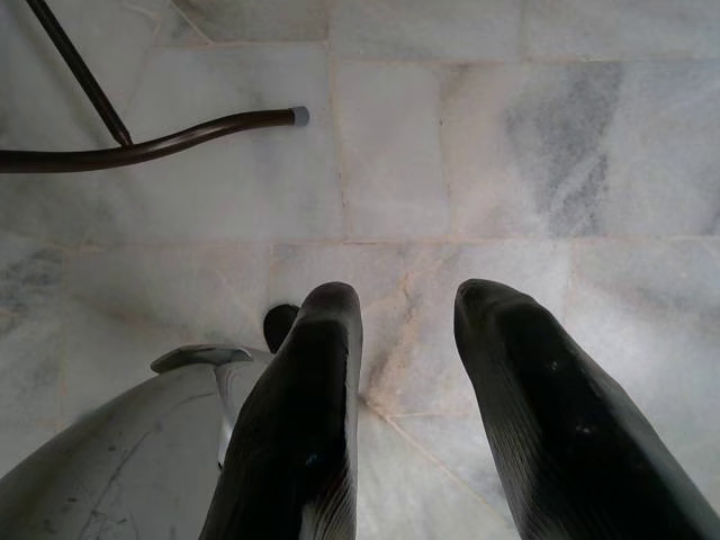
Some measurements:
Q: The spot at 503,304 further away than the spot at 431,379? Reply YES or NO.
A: NO.
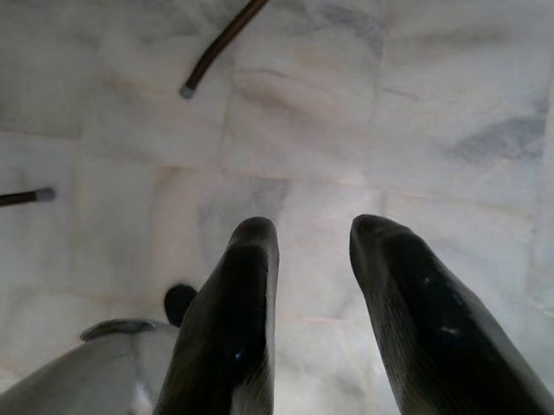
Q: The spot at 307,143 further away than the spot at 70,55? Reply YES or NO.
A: NO.
